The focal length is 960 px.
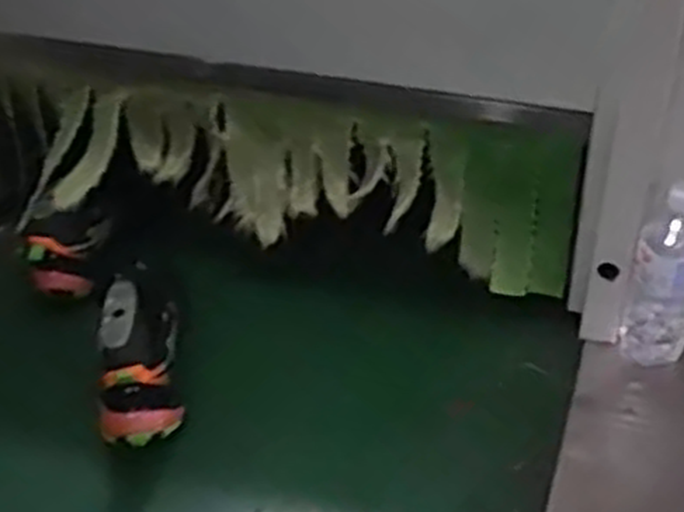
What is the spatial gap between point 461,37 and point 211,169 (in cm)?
57.2

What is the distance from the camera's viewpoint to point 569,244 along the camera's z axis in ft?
3.36

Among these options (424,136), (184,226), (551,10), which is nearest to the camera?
(424,136)

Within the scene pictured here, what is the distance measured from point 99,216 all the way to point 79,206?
2.4 cm

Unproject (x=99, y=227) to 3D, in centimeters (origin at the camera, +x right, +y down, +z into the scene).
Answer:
(-27.2, -3.1, 108.3)

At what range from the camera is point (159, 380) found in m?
0.95

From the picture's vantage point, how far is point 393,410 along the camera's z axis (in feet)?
3.47

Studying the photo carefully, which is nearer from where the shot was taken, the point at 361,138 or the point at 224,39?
the point at 361,138

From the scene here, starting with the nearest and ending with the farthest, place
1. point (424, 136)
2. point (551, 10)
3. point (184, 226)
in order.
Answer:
point (424, 136) < point (184, 226) < point (551, 10)

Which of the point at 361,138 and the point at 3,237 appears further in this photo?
the point at 3,237

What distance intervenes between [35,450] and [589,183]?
0.79 metres

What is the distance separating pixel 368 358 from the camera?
1082mm

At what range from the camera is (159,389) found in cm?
95.4

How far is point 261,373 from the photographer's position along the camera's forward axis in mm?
1056

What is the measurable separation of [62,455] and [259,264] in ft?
1.35

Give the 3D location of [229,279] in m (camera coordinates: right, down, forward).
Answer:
(-0.129, 0.027, 1.105)

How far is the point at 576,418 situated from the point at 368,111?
1.236 feet

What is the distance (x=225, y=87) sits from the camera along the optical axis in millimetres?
1069

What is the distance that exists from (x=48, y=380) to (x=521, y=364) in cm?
58.9

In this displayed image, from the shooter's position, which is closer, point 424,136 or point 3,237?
point 424,136

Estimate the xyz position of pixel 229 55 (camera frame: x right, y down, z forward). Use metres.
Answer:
(-0.136, -0.244, 1.169)

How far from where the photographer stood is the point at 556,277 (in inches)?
41.51

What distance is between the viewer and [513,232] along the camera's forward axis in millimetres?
1031
